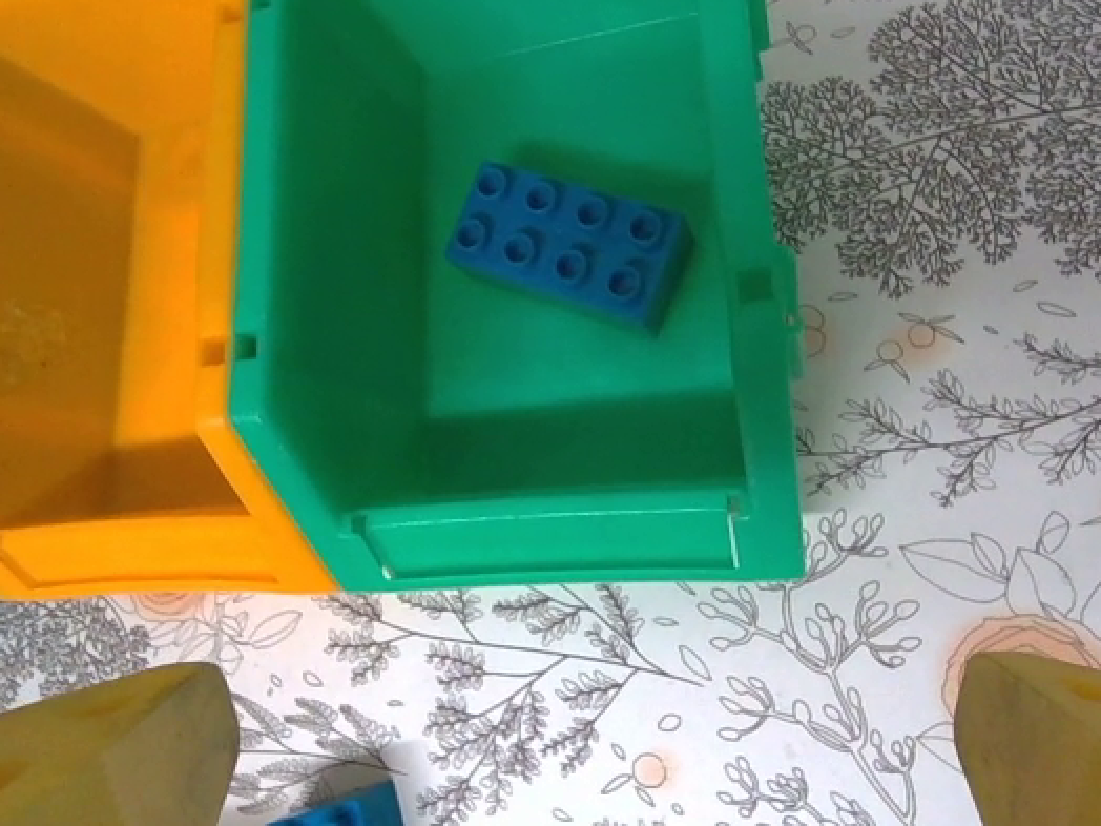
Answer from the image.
Prompt: If the orange-yellow bin @ (78,459) gets towed away from the middle of the image, which side goes last, left or right?
Response: Right.

Prompt: If a grasp were aimed at the exact centre of this view, on which side of the gripper would the orange-yellow bin @ (78,459) be, left or right?
Response: Left.

